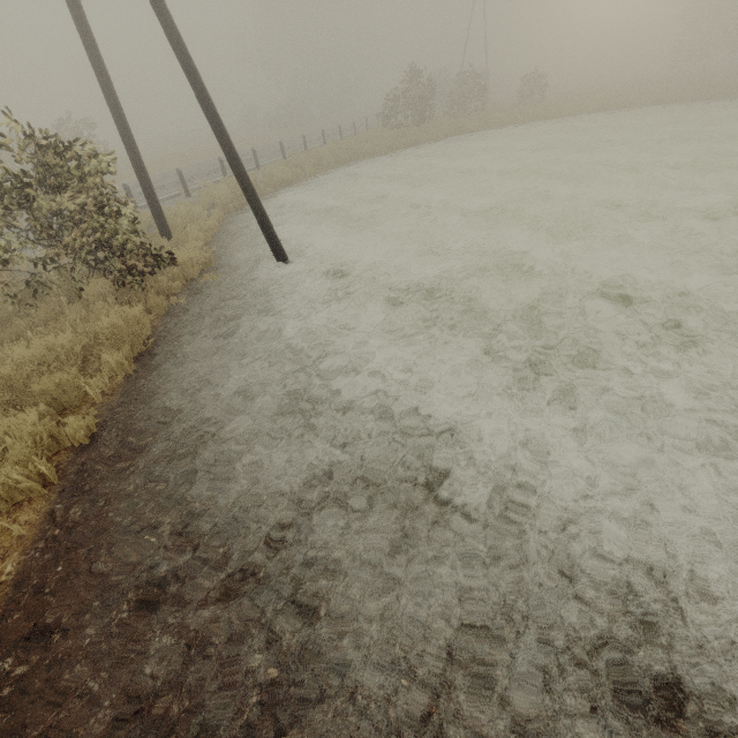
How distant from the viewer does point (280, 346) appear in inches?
224

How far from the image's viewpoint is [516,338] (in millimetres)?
5320

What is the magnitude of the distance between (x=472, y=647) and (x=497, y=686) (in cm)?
23

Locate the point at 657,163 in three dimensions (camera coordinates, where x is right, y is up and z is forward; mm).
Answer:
(10036, 7151, 12820)

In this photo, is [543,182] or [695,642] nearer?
[695,642]

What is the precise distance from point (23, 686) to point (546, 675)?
11.3ft

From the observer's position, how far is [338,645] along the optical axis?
8.25 ft

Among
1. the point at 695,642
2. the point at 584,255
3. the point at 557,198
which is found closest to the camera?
the point at 695,642

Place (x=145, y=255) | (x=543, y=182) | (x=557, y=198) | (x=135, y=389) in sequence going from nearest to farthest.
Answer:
(x=135, y=389)
(x=145, y=255)
(x=557, y=198)
(x=543, y=182)

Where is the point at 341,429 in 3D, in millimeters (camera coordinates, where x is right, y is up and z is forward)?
(-306, -683, 4160)

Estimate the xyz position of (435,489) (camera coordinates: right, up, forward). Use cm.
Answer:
(62, -112, 343)

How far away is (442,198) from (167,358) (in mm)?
9964

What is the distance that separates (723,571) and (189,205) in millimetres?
14812

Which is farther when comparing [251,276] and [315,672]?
[251,276]

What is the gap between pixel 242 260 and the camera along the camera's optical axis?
29.6ft

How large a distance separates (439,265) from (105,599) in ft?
23.5

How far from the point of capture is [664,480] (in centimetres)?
330

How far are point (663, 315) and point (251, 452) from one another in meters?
6.05

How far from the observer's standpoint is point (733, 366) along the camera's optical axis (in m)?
4.44

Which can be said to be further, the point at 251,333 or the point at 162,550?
the point at 251,333

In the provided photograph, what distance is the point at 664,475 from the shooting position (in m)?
3.34

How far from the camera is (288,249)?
935 centimetres

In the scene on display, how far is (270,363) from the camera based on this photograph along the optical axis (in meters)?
5.34
